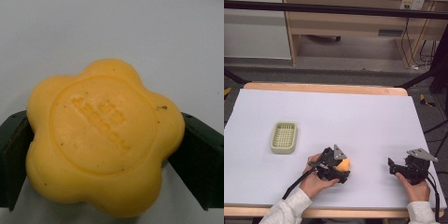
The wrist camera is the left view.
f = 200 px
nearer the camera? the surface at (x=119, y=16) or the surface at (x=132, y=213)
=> surface at (x=132, y=213)
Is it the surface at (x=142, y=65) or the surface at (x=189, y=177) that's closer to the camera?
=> surface at (x=189, y=177)
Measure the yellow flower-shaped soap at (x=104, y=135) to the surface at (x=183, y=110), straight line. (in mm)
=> 68
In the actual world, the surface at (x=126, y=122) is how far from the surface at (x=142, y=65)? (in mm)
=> 69
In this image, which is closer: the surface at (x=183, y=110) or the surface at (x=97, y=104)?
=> surface at (x=97, y=104)
